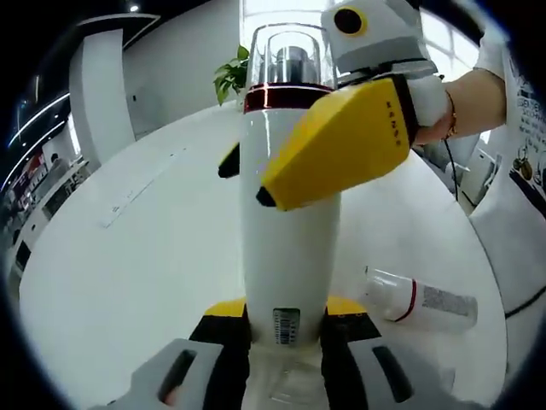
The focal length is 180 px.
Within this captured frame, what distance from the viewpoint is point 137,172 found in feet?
1.061

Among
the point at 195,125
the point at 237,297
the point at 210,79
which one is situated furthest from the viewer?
the point at 210,79

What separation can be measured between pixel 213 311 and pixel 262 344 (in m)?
0.032

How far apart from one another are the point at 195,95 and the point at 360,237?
2.646m

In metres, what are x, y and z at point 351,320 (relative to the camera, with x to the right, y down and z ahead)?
(0.034, 0.050, 0.072)

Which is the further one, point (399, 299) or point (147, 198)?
point (147, 198)

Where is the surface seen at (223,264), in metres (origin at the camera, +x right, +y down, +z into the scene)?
(-0.050, 0.042, 0.149)

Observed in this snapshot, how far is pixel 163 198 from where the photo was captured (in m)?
0.231

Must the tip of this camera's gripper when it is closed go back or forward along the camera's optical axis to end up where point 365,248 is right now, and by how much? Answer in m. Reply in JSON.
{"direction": "forward", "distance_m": 0.033}

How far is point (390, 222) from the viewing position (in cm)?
18.1

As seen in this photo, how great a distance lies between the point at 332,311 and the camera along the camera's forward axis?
0.269 ft

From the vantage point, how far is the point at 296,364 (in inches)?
3.39

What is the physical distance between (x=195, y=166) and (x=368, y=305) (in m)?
0.336

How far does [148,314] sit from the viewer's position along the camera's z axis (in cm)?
10.6

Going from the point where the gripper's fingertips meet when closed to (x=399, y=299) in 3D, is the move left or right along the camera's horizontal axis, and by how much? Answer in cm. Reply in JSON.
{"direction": "right", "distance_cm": 8.1}

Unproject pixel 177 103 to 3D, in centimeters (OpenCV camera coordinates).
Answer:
(-147.7, -160.6, 189.7)

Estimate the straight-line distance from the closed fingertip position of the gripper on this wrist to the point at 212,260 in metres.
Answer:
0.067

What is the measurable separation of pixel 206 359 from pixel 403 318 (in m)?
0.120

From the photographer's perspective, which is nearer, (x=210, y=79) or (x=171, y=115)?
(x=210, y=79)

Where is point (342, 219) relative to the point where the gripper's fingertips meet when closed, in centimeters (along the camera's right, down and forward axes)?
(6.9, -4.6, 6.2)

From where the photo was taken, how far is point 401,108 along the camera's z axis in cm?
3.8

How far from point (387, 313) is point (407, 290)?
0.069 ft

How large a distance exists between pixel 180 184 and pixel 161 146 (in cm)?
35.2

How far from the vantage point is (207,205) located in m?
0.212

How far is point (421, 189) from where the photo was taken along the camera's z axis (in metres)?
0.234

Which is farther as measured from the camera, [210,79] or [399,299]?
[210,79]

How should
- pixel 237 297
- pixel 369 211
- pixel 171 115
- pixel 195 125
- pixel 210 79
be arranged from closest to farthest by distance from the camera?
pixel 237 297
pixel 369 211
pixel 195 125
pixel 210 79
pixel 171 115
